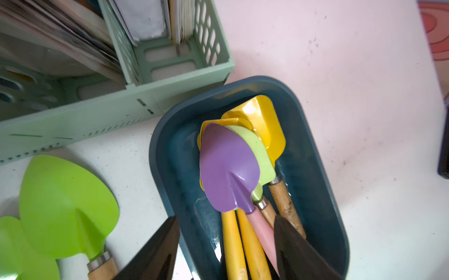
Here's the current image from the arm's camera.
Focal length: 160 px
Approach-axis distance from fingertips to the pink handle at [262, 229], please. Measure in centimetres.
5.3 centimetres
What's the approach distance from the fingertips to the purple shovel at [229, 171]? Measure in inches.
2.4 inches
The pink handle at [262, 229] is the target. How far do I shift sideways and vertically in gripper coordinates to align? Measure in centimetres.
right by 4.3 centimetres, down by 8.0 centimetres
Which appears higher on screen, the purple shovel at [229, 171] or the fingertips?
the purple shovel at [229, 171]
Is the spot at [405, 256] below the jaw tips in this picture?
yes
